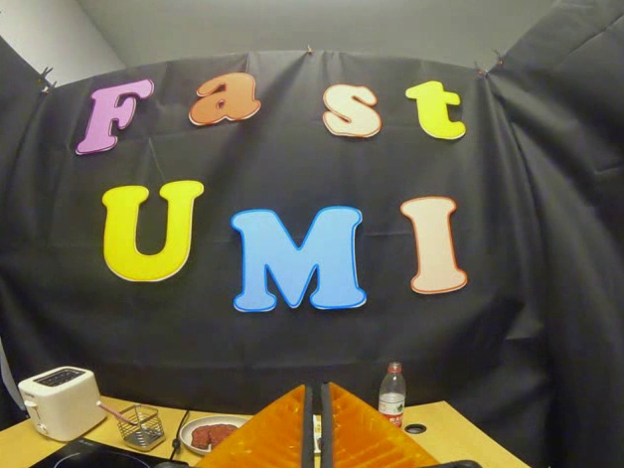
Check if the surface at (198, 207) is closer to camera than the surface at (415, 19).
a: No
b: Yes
b
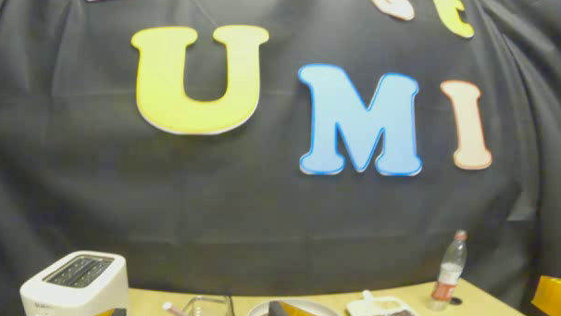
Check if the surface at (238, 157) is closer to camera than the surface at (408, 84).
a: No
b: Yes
b
